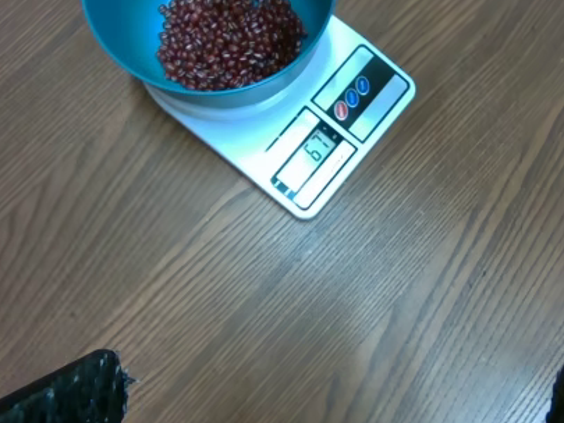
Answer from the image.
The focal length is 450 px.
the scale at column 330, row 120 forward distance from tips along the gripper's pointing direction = 30 centimetres.
